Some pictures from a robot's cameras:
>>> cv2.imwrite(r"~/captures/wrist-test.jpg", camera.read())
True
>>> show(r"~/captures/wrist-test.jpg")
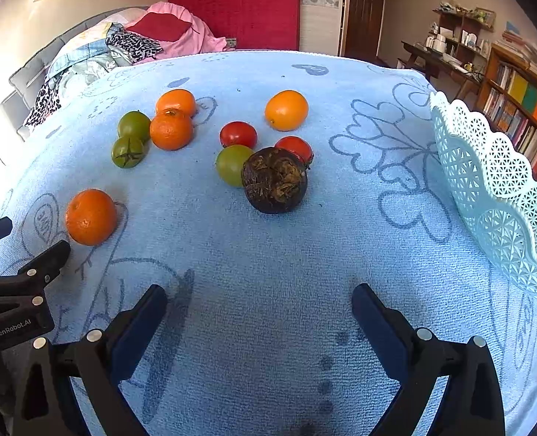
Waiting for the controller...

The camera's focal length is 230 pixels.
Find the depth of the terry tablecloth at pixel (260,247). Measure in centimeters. 12.6
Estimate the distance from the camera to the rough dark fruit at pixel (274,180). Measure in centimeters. 12.0
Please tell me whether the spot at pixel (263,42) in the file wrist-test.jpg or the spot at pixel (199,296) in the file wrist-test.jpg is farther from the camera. spot at pixel (263,42) in the file wrist-test.jpg
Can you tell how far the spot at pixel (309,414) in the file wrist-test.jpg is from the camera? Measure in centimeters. 7.3
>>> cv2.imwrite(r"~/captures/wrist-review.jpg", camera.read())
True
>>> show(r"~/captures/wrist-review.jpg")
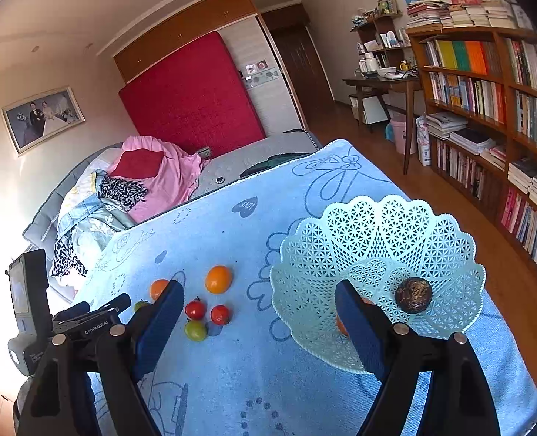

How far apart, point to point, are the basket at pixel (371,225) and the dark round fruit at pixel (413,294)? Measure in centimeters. 11.3
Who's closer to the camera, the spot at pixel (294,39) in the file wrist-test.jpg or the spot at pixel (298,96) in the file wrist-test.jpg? spot at pixel (298,96) in the file wrist-test.jpg
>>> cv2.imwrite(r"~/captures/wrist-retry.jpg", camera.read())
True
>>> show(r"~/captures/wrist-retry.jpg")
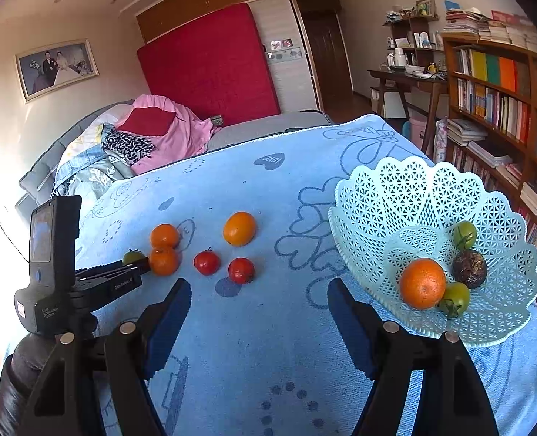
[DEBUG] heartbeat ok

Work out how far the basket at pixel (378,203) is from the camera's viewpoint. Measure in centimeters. 22.2
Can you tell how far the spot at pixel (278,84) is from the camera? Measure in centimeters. 285.4
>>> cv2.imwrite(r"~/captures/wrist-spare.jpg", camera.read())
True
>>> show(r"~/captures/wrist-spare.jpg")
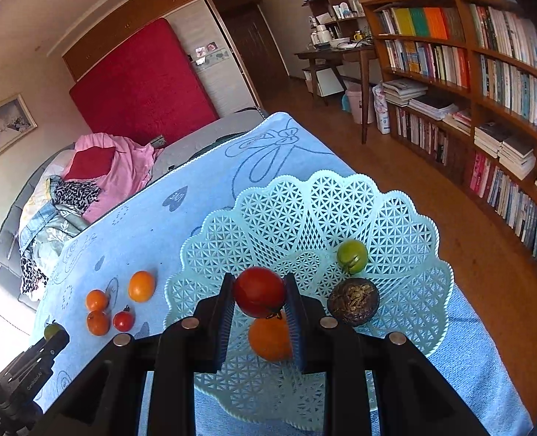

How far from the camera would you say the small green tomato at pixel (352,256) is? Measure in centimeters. 17.7
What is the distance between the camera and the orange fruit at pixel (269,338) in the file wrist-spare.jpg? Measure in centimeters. 13.8
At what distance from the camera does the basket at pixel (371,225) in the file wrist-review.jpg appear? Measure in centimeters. 27.1
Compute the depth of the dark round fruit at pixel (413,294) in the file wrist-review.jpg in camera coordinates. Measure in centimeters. 17.6
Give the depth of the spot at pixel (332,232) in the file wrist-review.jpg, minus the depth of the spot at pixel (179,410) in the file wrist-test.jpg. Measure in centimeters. 20.5
